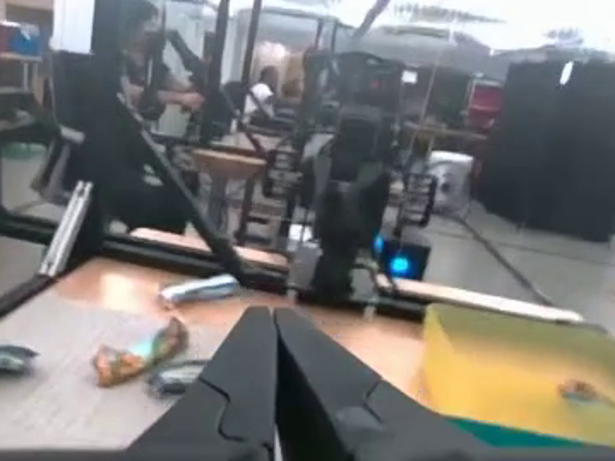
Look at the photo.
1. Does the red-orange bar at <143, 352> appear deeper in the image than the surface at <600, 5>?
no
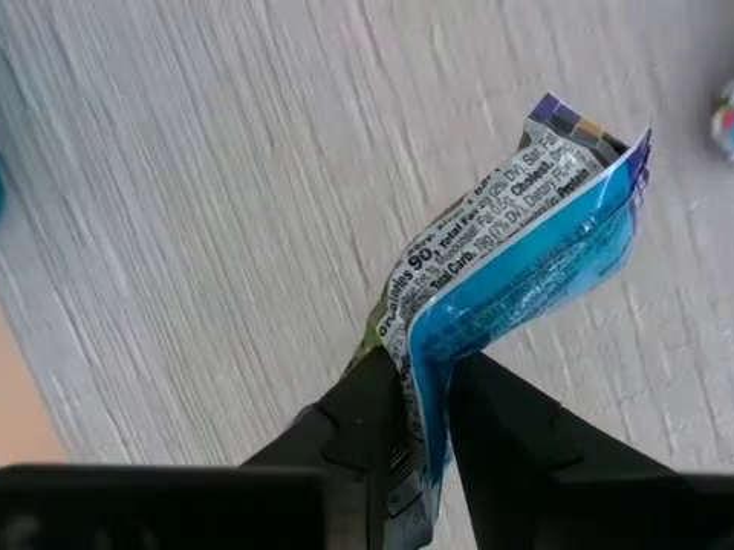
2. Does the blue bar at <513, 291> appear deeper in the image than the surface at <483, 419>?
yes
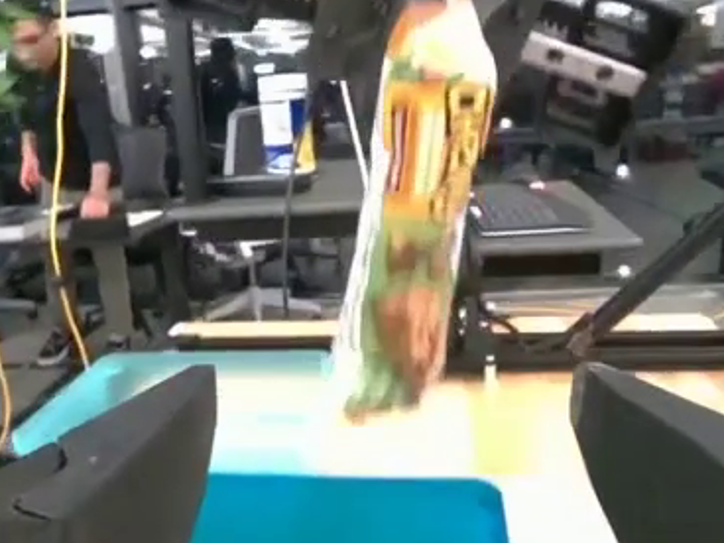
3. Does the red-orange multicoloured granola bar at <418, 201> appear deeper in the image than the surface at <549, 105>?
no
